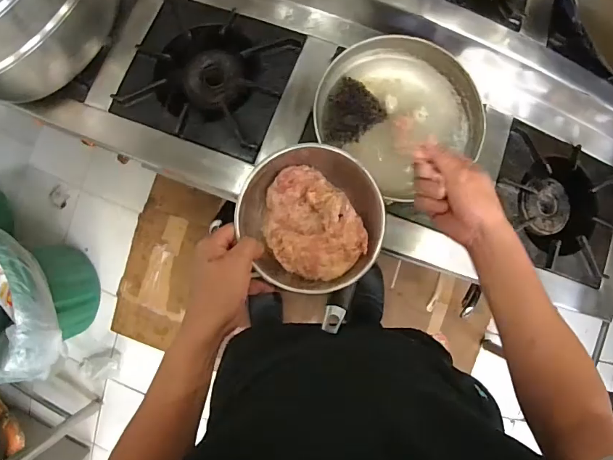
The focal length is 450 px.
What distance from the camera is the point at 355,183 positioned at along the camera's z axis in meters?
0.562

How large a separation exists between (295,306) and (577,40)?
3.262 feet

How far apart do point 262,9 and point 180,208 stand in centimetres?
78.8

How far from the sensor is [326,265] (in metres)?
0.507

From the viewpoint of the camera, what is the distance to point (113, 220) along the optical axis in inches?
52.44

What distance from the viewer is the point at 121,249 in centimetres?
132.8

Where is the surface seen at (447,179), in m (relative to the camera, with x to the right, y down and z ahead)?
(0.153, -0.054, 0.464)

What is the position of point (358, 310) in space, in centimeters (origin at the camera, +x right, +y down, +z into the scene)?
(14.8, 23.2, 126.8)

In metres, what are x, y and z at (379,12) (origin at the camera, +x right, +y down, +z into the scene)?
(0.128, -0.401, 0.743)

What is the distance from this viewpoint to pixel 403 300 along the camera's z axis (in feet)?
4.468

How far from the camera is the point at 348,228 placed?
518mm

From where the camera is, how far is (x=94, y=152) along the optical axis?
125.6cm

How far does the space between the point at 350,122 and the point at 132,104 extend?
38.5cm

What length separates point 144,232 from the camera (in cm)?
138.4

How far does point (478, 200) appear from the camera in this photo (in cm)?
44.7

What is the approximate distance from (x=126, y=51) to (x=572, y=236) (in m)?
0.936
